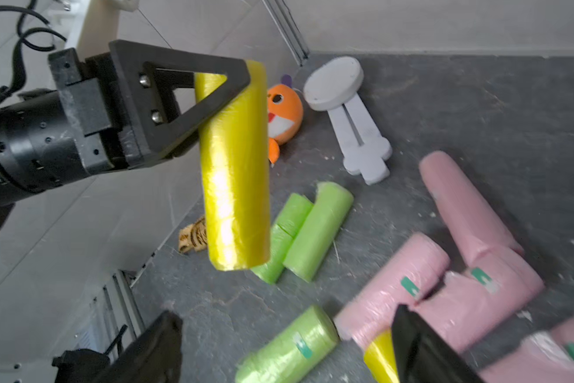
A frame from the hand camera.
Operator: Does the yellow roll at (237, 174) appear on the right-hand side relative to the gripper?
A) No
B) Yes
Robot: A
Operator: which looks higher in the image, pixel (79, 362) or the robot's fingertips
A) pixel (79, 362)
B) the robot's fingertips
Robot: B
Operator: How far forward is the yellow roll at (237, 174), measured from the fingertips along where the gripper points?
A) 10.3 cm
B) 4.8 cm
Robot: A
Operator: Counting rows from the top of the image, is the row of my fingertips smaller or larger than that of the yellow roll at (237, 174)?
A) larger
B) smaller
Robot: A
